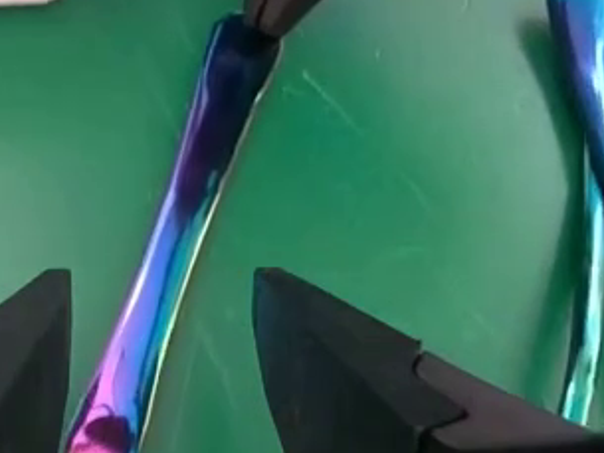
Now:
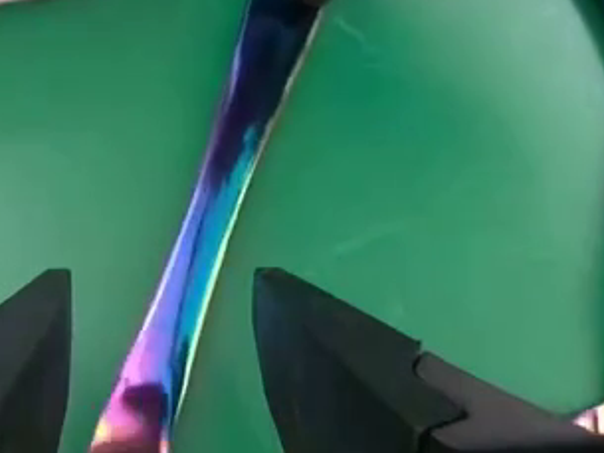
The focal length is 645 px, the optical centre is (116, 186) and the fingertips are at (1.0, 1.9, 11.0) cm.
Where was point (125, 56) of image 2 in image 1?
[90, 73]
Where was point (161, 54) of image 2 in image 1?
[125, 76]
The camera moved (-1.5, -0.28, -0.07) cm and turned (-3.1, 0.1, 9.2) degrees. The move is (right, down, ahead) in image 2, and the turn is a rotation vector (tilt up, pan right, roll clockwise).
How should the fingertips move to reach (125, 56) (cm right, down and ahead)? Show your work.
Same point in image 1: (90, 73)
Lens distortion: small
Without the rotation = (90, 73) rotated by (3.1, -0.1, -9.2) degrees = (68, 43)
Parallax in x = 68 − 125 = -57 px
Pixels from centre = 68 − 116 = -48 px
Depth = (focal length × move right − pixels from centre × move ahead) / parallax = (645 × (-1.5) − (-48) × (-0.07)) / (-57) = (-967.5 − 3.36) / (-57) = -970.86 / (-57) = 17.0 cm
Right of the camera = (x − centre x) × depth / focal length = (125 − 116) × 17.0 / 645 = 0.2 cm
Down from the camera = (y − centre y) × depth / focal length = (56 − 186) × 17.0 / 645 = -3.4 cm
Offset = (right, down, depth) − fingertips = (0.2, -3.4, 17.0) − (1.0, 1.9, 11.0) = (-0.8, -5.3, 6.0) cm
Would closing now pinch that exact spot? no
